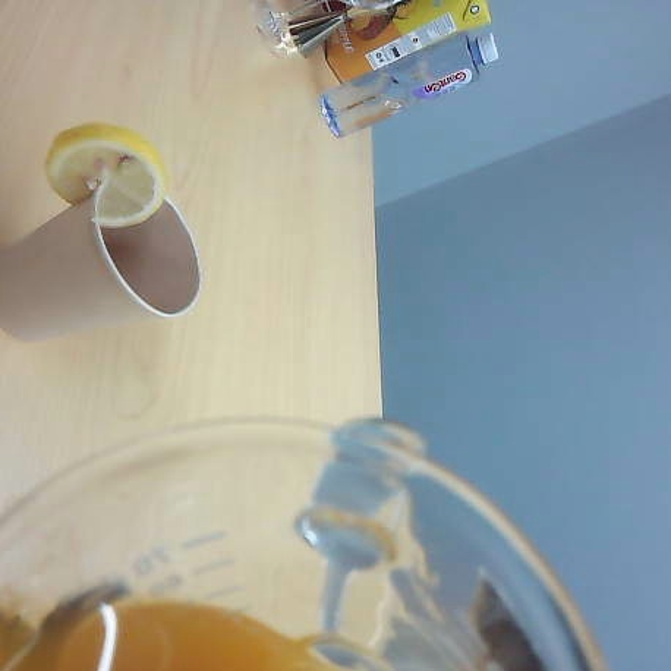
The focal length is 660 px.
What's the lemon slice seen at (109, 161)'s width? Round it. About 4 centimeters.
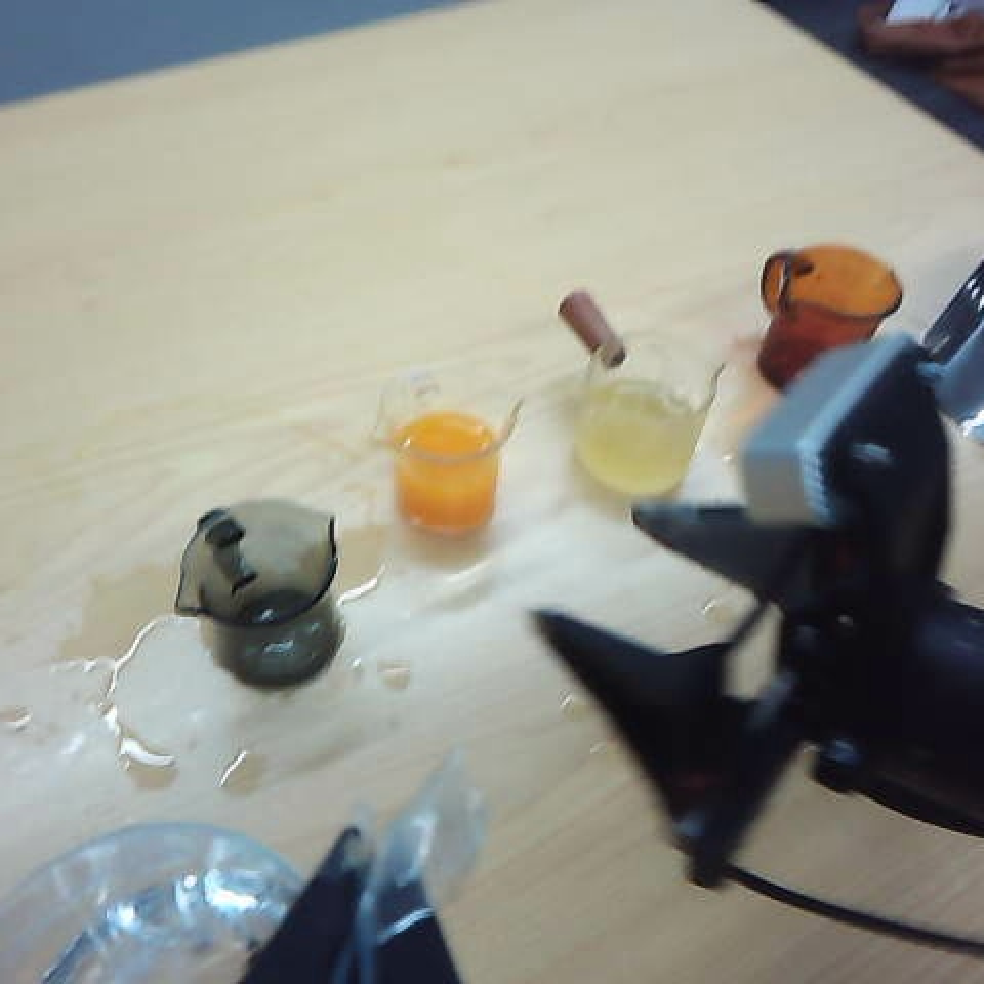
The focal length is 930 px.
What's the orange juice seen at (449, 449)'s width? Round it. About 5 centimeters.
